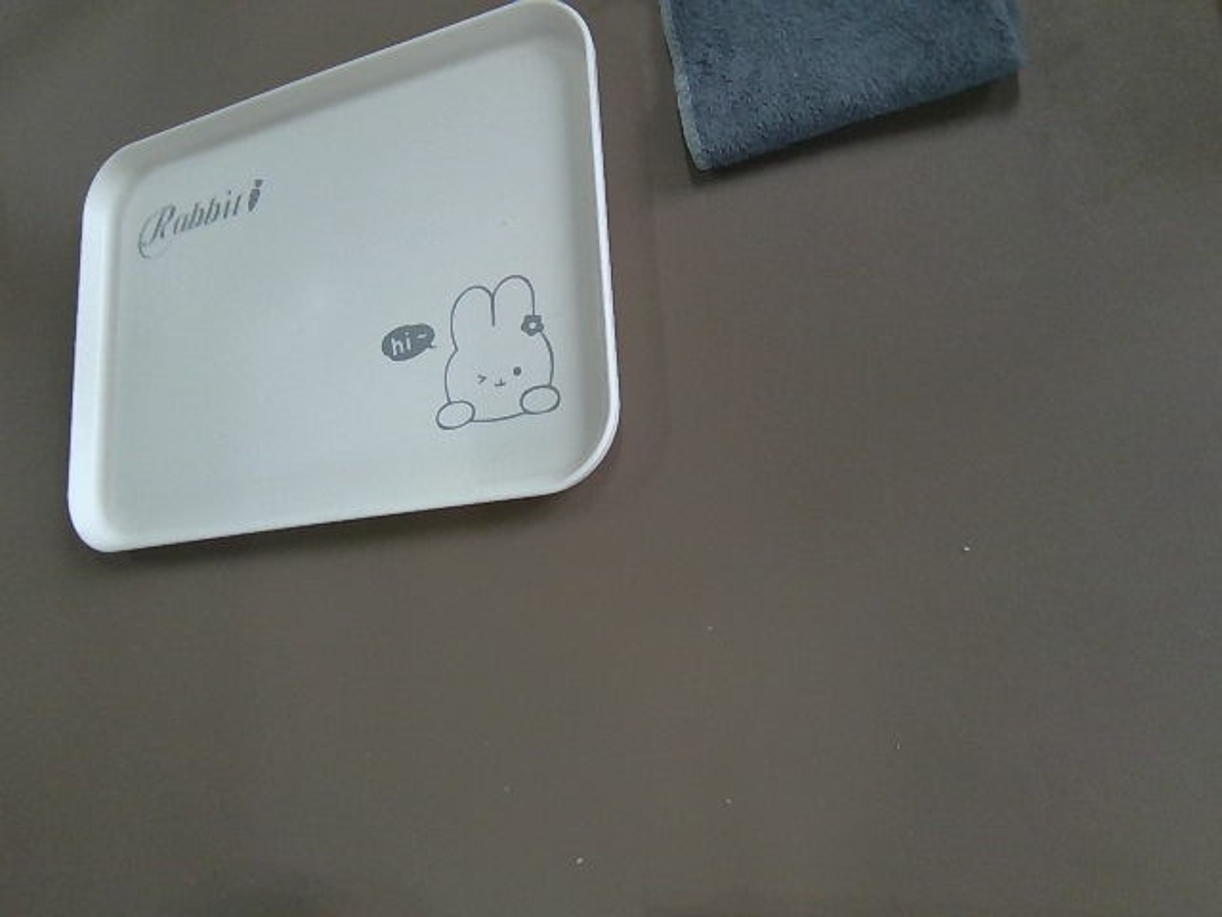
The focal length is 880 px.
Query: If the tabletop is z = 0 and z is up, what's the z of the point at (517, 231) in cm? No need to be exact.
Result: Around 0 cm.
